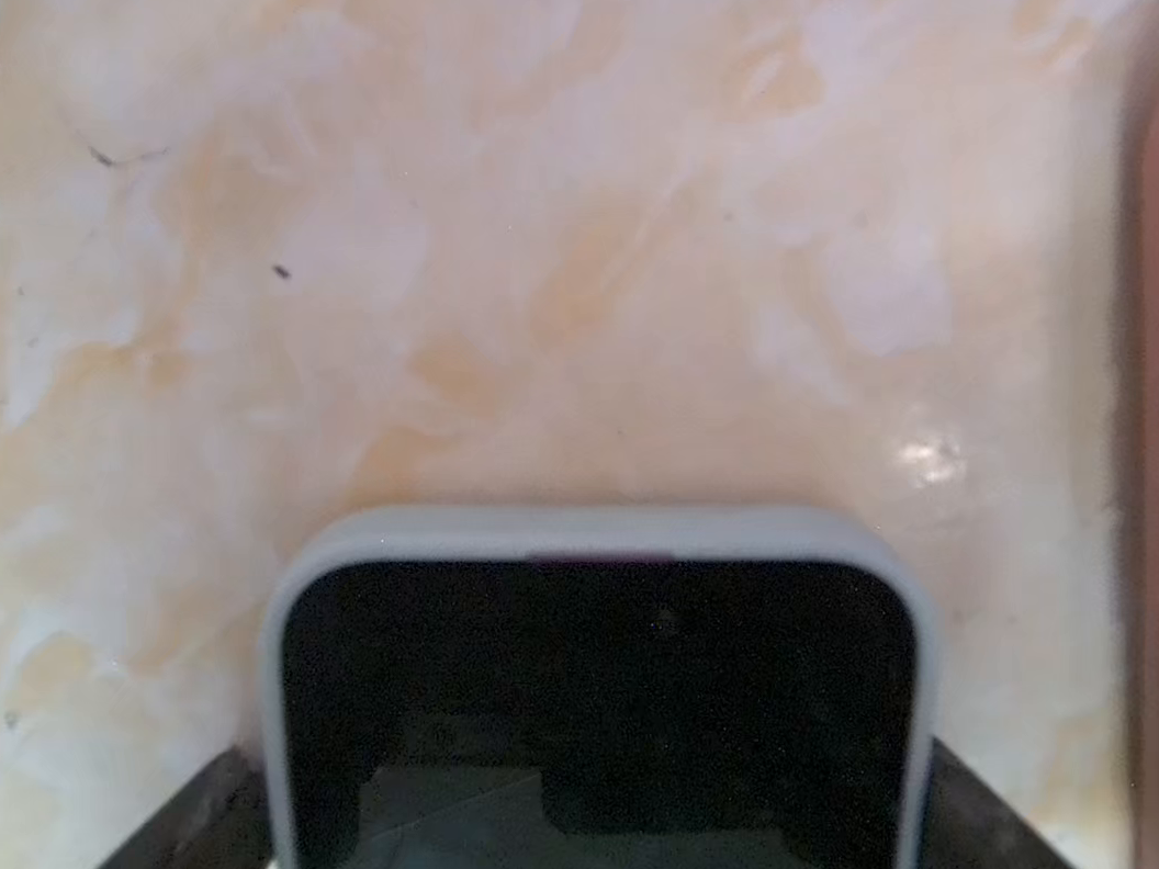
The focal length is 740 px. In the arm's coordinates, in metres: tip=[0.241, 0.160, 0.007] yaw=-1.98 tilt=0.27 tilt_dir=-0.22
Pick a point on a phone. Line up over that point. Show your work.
Phone: at (596, 718)
Going straight down, the gripper lands at: (561, 779)
Offset right in the image ≈ 0.005 m
Offset up in the image ≈ 0.016 m
Image right, in the arm's axes = (cos(yaw), sin(yaw)) = (cos(-1.98), sin(-1.98)) = (-0.398, -0.917)
Image up, in the arm's axes = (-sin(yaw), cos(yaw)) = (0.917, -0.398)
Move = offset right * image right + offset up * image up = 0.005 * (-0.398, -0.917) + 0.016 * (0.917, -0.398) = (0.013, -0.011) m
Target = tip + move = (0.241, 0.160) + (0.013, -0.011) = (0.254, 0.149) m
Distance to move = sqrt(0.013^2 + (-0.011)^2) = 0.017 m
Lined up already (within 0.02 m)? 0.017 < 0.02, so yes
